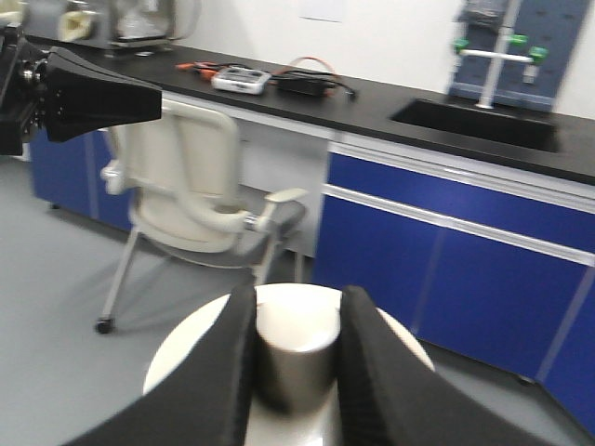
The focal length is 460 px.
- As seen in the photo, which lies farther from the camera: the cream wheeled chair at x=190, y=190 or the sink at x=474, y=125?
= sink
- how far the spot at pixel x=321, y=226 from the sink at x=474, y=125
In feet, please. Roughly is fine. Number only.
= 2
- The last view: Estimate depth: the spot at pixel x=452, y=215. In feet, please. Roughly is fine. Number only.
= 4
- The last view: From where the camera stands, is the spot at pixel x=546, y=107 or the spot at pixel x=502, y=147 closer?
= spot at pixel x=502, y=147
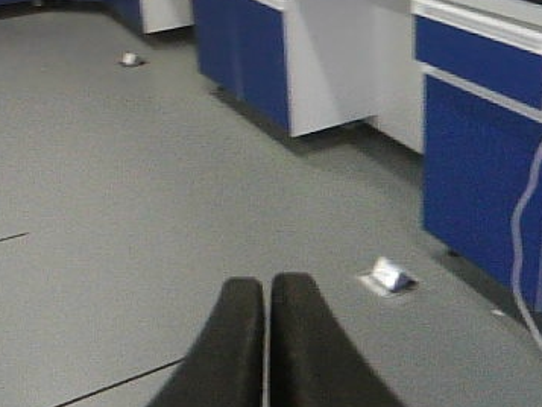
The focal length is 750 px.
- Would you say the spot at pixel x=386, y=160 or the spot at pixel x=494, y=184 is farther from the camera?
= spot at pixel x=386, y=160
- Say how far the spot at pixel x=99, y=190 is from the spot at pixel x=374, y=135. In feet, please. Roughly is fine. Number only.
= 3
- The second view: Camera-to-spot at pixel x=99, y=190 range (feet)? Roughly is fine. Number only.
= 8
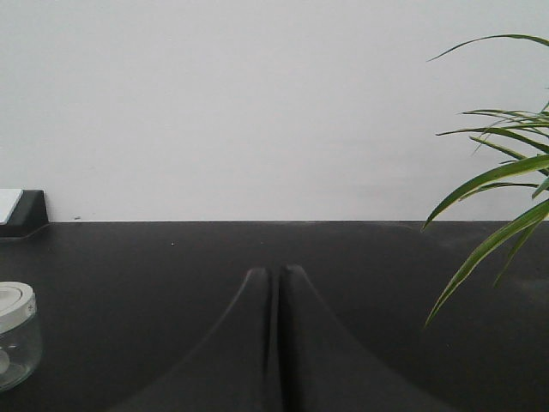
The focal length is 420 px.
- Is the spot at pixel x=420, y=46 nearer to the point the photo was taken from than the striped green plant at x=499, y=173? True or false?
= False.
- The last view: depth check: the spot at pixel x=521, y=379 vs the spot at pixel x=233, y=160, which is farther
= spot at pixel x=233, y=160
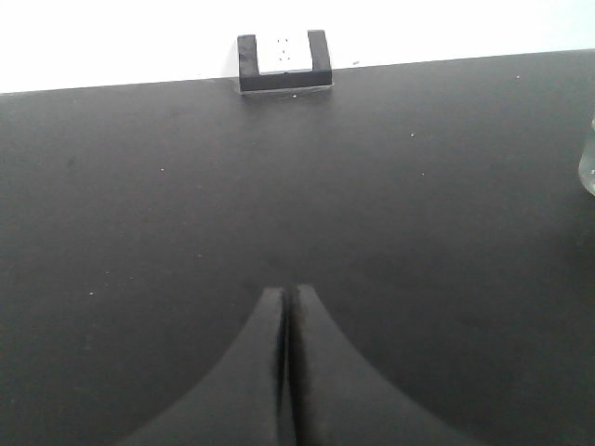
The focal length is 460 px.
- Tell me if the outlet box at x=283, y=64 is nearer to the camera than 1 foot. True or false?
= False.
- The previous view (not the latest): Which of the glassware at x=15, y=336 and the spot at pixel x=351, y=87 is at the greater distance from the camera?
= spot at pixel x=351, y=87
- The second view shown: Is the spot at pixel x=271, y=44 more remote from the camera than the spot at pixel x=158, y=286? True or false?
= True.
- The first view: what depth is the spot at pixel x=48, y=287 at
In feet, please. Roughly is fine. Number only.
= 6
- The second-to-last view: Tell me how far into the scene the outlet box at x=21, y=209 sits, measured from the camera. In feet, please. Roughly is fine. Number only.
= 3
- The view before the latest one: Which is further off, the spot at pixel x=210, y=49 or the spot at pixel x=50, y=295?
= spot at pixel x=210, y=49
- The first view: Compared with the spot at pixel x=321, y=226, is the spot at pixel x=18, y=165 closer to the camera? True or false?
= False.
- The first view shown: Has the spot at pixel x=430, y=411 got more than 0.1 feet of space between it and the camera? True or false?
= True.
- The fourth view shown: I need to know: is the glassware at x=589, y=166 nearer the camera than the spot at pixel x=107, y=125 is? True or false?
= True.
